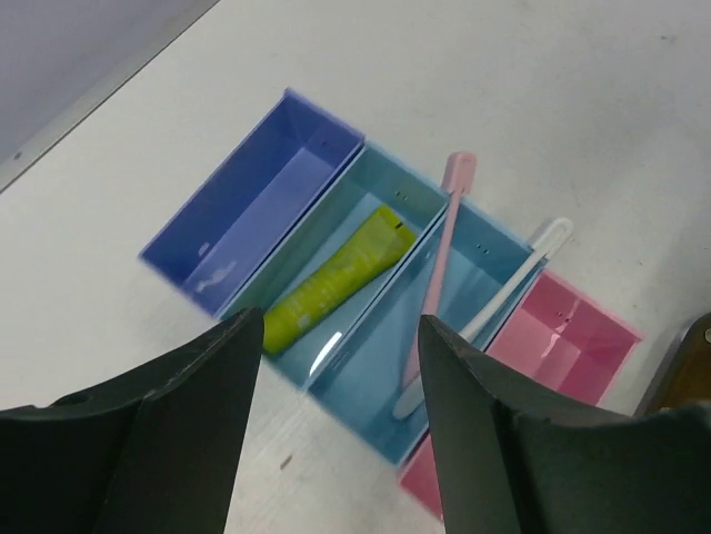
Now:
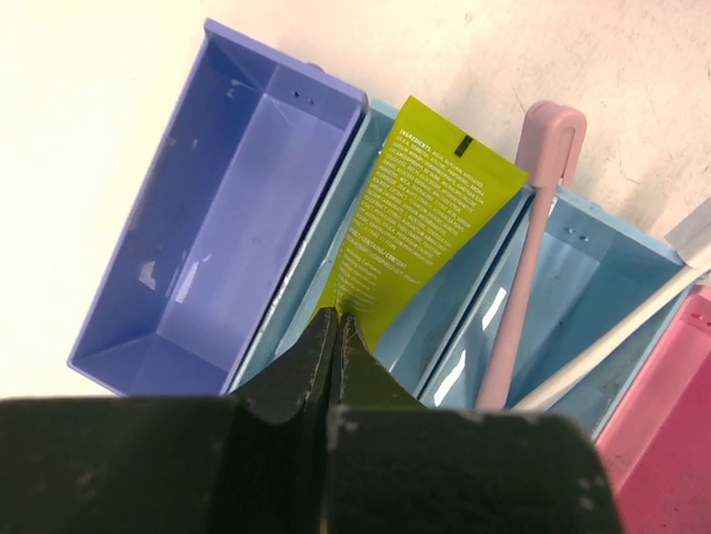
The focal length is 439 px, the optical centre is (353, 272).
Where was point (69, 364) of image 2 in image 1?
[138, 257]
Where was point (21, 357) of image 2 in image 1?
[73, 288]
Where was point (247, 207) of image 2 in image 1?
[272, 212]
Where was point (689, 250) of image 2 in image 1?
[533, 240]
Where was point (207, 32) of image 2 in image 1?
[285, 94]
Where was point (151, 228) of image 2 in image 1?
[216, 194]
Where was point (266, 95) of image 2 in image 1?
[303, 148]
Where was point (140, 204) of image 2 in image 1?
[218, 172]
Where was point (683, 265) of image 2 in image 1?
[532, 251]
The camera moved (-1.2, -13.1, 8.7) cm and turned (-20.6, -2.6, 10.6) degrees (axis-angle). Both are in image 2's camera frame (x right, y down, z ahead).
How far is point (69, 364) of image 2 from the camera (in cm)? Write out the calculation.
In image 1: (138, 257)
Lens distortion: small
With the camera's turn undone = (138, 257) rotated by (20.6, 2.6, -10.6) degrees = (136, 134)
Disparity in y = 134 − 364 = -230 px
Pixels from centre = 134 − 272 = -138 px
Depth = (focal length × move down − pixels from centre × move ahead) ÷ disparity = (439 × (-13.1) − (-138) × 8.7) ÷ (-230) = (-5750.9 − (-1200.6)) ÷ (-230) = -4550.3 ÷ (-230) = 19.8 cm
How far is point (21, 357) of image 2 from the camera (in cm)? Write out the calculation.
In image 1: (73, 288)
Lens distortion: small
With the camera's turn undone = (73, 288) rotated by (20.6, 2.6, -10.6) degrees = (85, 179)
Disparity in y = 179 − 357 = -178 px
Pixels from centre = 179 − 272 = -93 px
Depth = (focal length × move down − pixels from centre × move ahead) ÷ disparity = (439 × (-13.1) − (-93) × 8.7) ÷ (-178) = (-5750.9 − (-809.1)) ÷ (-178) = -4941.8 ÷ (-178) = 27.8 cm
